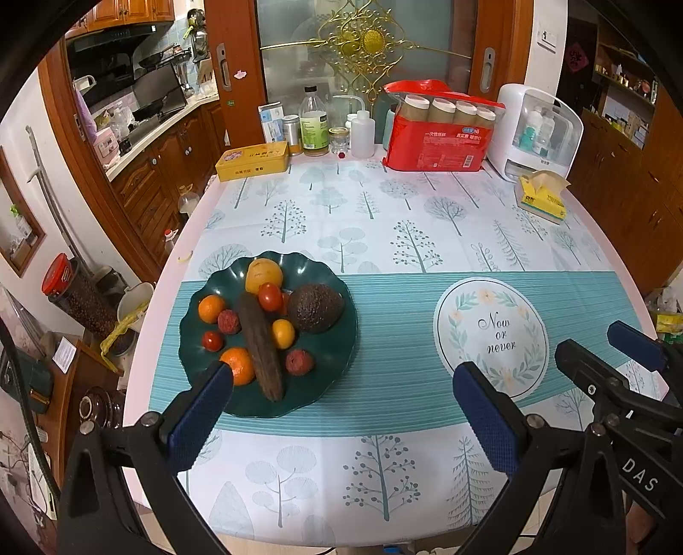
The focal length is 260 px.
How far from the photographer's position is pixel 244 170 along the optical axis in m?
0.572

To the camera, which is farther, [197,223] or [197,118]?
[197,118]

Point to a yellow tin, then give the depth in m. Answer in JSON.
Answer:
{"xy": [252, 161], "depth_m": 0.557}

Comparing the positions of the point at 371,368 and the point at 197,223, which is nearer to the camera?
the point at 371,368

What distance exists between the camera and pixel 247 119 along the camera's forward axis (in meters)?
0.612

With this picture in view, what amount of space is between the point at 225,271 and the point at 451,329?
1.110ft

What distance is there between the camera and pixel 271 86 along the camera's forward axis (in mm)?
549

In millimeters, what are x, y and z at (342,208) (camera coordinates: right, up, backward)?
(6, 157, -492)

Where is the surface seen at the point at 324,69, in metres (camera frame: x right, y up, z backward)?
(-0.043, 0.603, -0.534)

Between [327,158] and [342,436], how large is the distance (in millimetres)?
628

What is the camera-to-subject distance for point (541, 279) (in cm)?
38.2

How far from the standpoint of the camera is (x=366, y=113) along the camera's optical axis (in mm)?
542

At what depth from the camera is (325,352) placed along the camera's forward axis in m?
0.308

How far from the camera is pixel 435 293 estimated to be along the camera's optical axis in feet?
1.215

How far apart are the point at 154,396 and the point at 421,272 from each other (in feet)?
1.435

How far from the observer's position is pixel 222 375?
0.099 m

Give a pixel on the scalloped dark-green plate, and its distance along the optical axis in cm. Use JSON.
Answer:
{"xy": [337, 342], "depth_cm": 31.0}

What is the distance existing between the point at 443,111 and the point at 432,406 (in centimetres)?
56.5

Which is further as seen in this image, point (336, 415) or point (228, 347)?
point (228, 347)
